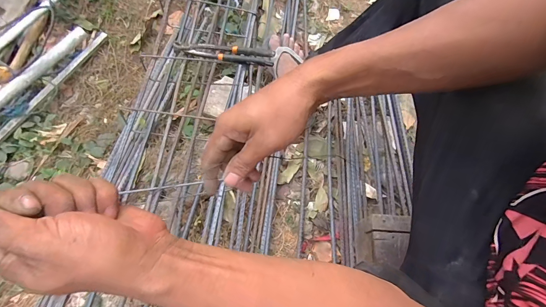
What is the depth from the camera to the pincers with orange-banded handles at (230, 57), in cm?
64.0
